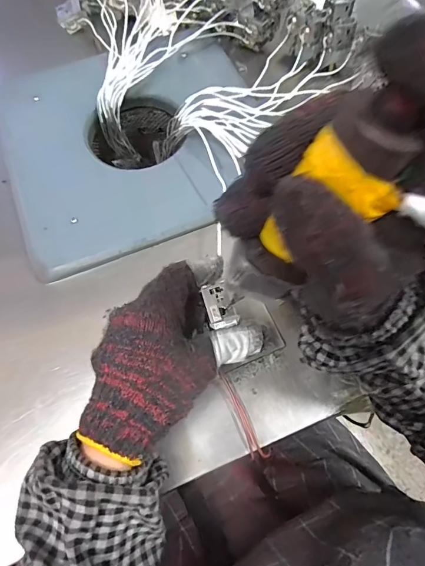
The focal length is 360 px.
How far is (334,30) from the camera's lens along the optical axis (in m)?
0.482

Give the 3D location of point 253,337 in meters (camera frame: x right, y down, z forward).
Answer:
(0.031, 0.042, 0.275)

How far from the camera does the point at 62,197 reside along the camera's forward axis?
0.416 m

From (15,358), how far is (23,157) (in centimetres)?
30.9

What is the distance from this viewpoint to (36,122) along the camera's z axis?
0.457 metres

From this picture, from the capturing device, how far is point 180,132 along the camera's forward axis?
1.433ft

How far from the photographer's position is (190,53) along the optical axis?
0.512m

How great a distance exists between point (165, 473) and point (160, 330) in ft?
0.353

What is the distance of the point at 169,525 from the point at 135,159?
1.637 ft

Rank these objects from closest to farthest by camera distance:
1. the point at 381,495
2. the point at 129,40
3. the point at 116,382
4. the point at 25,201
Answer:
1. the point at 116,382
2. the point at 381,495
3. the point at 25,201
4. the point at 129,40

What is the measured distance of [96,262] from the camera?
392mm

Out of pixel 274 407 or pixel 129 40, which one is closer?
pixel 274 407

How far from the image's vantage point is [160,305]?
248 millimetres

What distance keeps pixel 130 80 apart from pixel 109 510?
18.16 inches

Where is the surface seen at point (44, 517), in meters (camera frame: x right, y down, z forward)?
(-0.108, 0.151, 0.231)

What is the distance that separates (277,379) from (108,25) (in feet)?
1.762

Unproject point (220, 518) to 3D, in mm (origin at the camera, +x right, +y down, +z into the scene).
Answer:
(10, 293, 449)

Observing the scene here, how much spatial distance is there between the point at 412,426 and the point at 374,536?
8.5 centimetres

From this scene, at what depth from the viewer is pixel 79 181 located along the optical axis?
0.426 meters

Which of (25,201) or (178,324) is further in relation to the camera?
(25,201)

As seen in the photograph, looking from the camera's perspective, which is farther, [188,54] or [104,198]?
[188,54]

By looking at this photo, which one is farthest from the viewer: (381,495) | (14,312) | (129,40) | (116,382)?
(14,312)

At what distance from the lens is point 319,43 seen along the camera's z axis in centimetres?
48.3
